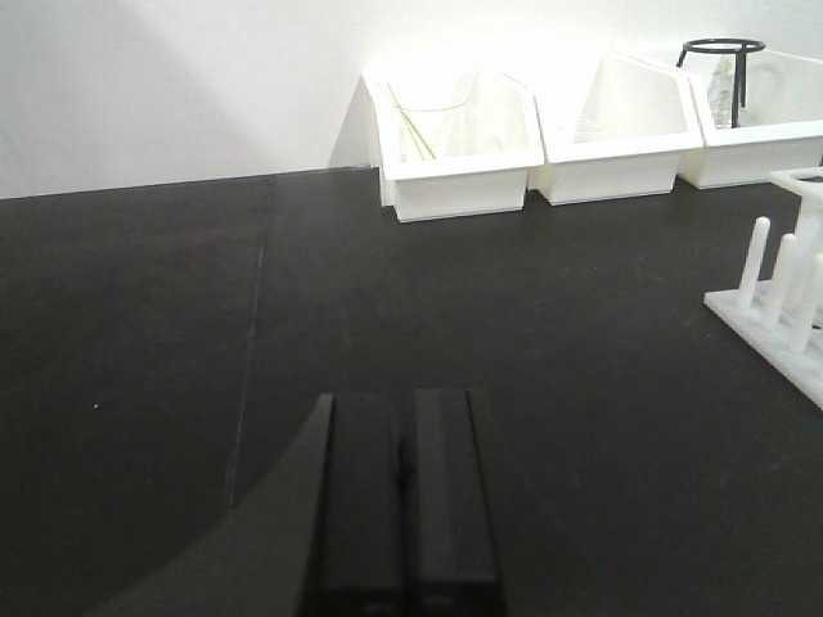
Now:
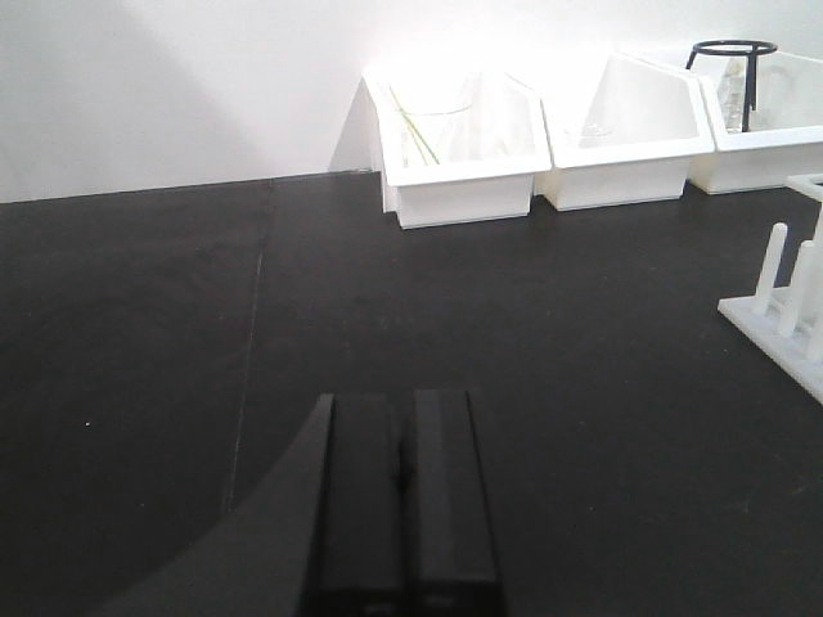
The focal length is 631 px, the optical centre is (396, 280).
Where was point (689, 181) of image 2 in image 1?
[679, 176]
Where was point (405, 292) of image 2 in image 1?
[402, 283]
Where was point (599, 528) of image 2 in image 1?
[584, 501]
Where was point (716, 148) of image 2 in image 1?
[705, 144]
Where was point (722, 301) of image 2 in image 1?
[707, 294]
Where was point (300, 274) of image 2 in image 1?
[300, 266]
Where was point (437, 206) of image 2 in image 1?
[434, 200]
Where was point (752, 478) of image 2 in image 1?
[730, 455]
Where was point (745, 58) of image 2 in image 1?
[734, 56]
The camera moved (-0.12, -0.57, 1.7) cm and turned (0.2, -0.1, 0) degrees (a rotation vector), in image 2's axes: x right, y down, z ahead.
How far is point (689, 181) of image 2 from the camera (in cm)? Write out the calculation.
Same point in image 1: (679, 176)
Lens distortion: small
With the camera's turn undone = (679, 176) rotated by (-0.2, 0.1, 0) degrees = (680, 178)
Disparity in x = 680 - 689 = -9 px, too small to triangulate
Depth ~ 68.5 cm
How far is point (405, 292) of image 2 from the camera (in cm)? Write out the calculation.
Same point in image 1: (402, 283)
Lens distortion: small
With the camera's turn undone = (402, 283) rotated by (-0.2, 0.1, 0) degrees = (403, 285)
Disparity in y = 285 - 292 = -7 px, too small to triangulate
Depth ~ 51.8 cm
